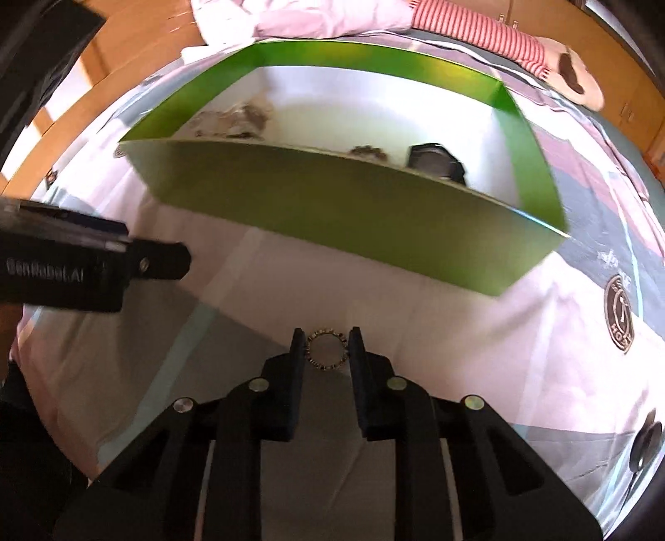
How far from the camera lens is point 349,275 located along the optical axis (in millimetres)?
147

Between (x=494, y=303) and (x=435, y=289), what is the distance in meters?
0.04

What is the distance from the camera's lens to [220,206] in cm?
15.3

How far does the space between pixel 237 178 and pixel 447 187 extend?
100 millimetres

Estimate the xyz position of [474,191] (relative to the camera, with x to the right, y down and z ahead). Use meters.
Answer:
(0.055, -0.030, 0.082)

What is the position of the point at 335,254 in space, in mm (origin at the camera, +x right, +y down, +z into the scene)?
(4, -10, 153)

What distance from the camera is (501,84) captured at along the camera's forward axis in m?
0.15

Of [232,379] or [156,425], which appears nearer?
[156,425]

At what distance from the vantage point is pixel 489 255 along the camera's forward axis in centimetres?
10.7

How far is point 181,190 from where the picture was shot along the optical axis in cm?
15.0

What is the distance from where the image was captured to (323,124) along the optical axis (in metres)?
0.21

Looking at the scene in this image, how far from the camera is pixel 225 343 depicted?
0.13 metres

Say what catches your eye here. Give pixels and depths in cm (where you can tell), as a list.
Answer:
- green box [332,217]: 12.7 cm
- bedsheet [415,300]: 13.9 cm
- small studded ring [326,348]

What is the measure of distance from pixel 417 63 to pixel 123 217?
31.8 centimetres

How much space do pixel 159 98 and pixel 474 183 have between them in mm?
447

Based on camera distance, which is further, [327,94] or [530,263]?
[327,94]

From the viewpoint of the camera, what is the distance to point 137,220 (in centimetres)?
17.4

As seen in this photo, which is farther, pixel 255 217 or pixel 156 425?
pixel 255 217
